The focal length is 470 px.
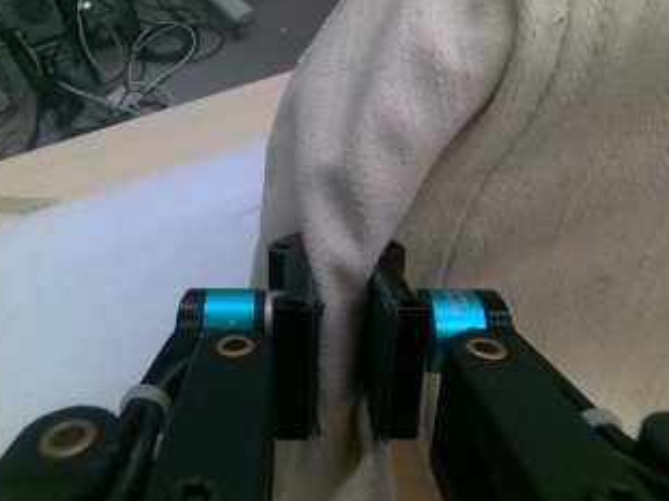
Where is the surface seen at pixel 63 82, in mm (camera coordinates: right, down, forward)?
(-710, -441, 1151)

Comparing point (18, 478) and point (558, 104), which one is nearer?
point (18, 478)

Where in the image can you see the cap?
[586, 175]

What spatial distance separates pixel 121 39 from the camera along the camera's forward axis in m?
1.345

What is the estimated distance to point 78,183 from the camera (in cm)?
27.5

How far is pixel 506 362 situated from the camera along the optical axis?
0.071 m

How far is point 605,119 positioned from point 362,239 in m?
0.060

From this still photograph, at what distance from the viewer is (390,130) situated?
0.090 m

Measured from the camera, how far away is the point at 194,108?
1.028 ft

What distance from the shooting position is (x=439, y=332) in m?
0.080

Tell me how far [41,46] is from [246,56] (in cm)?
54.7

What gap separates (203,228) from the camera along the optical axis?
0.238 metres

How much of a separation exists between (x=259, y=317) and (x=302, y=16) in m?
1.595

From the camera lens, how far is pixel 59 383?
0.635ft

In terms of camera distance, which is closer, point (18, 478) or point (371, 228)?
point (18, 478)

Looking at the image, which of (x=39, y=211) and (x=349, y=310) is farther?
(x=39, y=211)

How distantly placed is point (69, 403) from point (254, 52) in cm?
136.4

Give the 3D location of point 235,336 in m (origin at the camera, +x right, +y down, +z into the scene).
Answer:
(-0.016, 0.014, 0.074)
